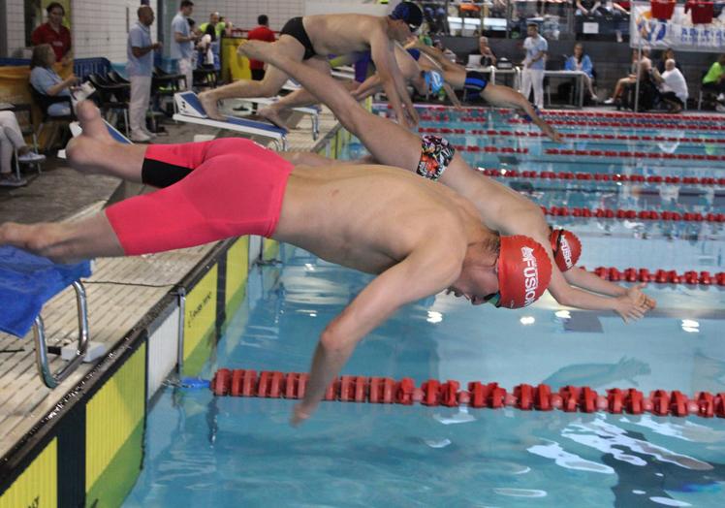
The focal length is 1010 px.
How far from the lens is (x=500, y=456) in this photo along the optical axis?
4.02 meters

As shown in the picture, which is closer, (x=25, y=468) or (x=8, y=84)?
(x=25, y=468)

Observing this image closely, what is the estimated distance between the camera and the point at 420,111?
1802 centimetres

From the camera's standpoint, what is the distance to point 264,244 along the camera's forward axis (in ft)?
23.3

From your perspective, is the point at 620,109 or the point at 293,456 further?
the point at 620,109

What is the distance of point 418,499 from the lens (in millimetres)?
3598

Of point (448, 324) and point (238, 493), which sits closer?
point (238, 493)

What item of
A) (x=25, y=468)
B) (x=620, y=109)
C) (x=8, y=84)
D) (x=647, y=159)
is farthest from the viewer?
(x=620, y=109)

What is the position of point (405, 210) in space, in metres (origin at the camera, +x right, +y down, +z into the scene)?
(0.12, -0.12, 2.70)

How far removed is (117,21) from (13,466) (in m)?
14.7

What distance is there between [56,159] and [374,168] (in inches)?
268

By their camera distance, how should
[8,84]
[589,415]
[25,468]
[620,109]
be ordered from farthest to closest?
[620,109], [8,84], [589,415], [25,468]

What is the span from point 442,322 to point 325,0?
16.5 meters

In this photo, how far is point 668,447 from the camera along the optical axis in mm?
4184

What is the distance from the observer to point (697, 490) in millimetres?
3770

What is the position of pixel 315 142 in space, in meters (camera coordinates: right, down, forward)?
(-0.47, -1.12, 10.16)

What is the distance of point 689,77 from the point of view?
71.2 ft

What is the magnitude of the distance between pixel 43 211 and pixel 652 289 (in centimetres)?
400

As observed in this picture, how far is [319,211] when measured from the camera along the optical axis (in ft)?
9.26

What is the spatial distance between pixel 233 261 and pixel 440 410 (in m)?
1.97

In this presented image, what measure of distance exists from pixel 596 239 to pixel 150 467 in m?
5.09

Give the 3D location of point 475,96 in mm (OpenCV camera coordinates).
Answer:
(2294, -3200, 20500)

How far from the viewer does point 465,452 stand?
4.04 metres
